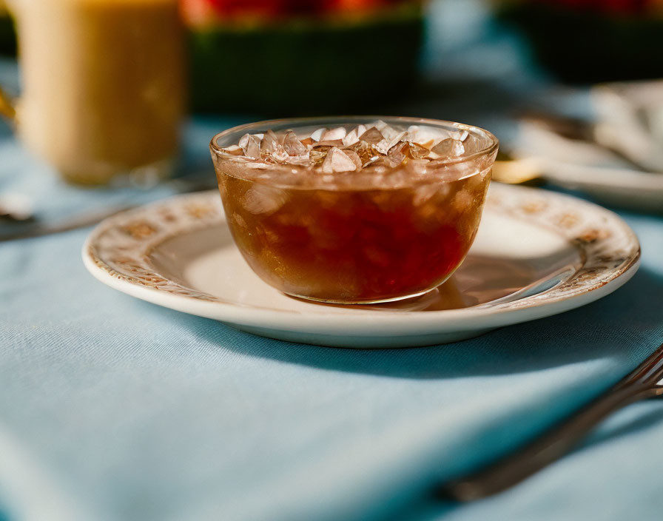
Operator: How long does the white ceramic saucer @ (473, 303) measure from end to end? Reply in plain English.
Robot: It's about 18 cm long.
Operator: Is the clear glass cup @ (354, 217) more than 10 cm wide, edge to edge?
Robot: no
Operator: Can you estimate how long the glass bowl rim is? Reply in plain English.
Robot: Best guess, 10 cm.
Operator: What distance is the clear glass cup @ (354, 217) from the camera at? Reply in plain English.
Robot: Its depth is about 34 cm.
